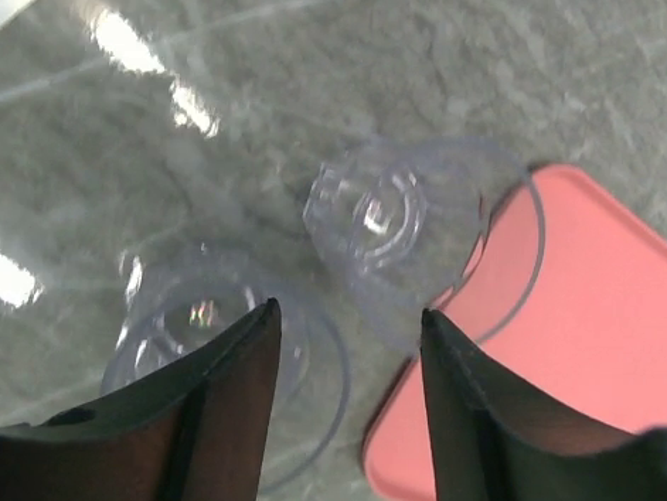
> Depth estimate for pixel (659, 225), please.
The camera is 0.355 meters from pixel (659, 225).
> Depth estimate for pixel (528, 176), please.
The camera is 0.307 meters from pixel (528, 176).
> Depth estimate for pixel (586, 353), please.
The camera is 0.357 meters from pixel (586, 353).
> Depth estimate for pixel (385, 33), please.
The camera is 0.266 meters from pixel (385, 33).
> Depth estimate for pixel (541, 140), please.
The camera is 0.308 meters from pixel (541, 140).
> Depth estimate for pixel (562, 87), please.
The camera is 0.304 meters from pixel (562, 87).
